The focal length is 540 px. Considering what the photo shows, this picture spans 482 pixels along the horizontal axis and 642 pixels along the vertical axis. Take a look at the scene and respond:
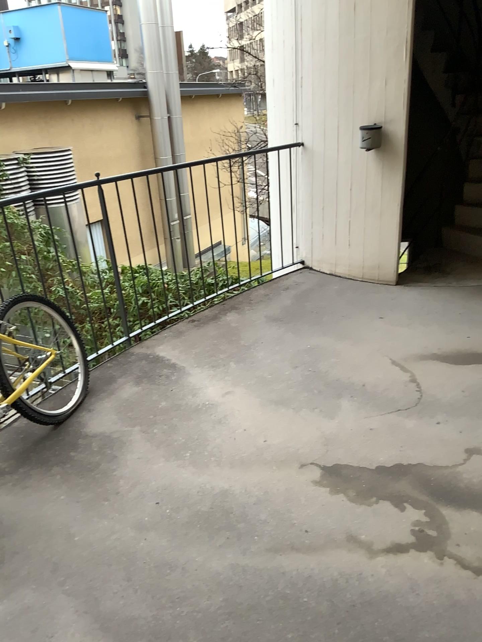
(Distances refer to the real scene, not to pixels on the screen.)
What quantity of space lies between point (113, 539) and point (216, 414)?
837 millimetres

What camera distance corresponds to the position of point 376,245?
13.4 feet

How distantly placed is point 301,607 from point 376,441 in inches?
35.2

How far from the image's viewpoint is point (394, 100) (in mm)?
3678

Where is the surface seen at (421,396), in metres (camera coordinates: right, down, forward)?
(0.89, 0.40, 2.62)

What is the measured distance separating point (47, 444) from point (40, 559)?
68 cm

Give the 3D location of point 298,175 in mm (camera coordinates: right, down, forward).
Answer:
(500, -1177, 4551)

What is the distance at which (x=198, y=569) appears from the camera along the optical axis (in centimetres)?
171

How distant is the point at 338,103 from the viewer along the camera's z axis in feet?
12.6

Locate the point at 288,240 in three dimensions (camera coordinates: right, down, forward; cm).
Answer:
(44, -66, 479)

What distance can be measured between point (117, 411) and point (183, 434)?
0.40m

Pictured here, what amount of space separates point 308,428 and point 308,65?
2822mm

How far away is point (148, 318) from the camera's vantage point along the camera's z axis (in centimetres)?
352

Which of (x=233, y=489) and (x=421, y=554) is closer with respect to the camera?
(x=421, y=554)

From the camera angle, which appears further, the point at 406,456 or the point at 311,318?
the point at 311,318

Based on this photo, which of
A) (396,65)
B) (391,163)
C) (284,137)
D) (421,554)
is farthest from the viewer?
(284,137)

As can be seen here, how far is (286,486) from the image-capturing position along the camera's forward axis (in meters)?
2.06

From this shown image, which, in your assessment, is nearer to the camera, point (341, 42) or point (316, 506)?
point (316, 506)

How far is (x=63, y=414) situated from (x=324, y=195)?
8.59 feet

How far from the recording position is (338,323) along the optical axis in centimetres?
348

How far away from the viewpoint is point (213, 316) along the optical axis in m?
3.69

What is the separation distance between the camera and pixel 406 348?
3.10 m

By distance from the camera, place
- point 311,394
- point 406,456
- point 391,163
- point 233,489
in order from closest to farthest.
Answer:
point 233,489
point 406,456
point 311,394
point 391,163
